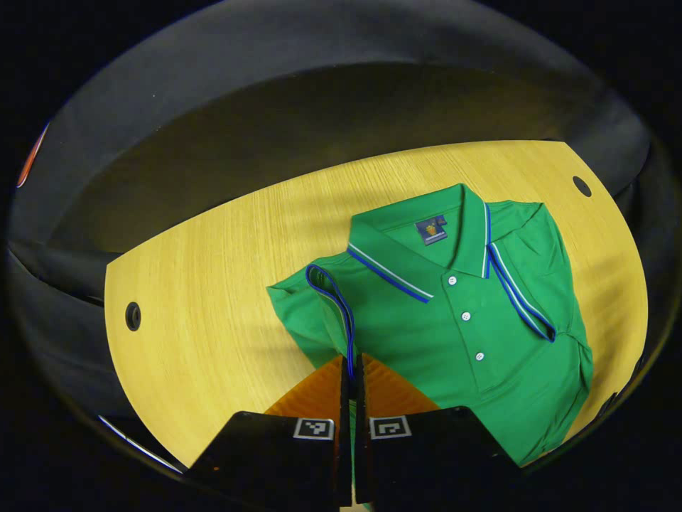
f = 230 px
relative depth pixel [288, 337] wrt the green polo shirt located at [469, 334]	30 mm
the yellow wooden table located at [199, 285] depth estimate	248 mm
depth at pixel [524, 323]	172 mm
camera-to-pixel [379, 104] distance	177 mm
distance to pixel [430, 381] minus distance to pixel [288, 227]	-90 mm
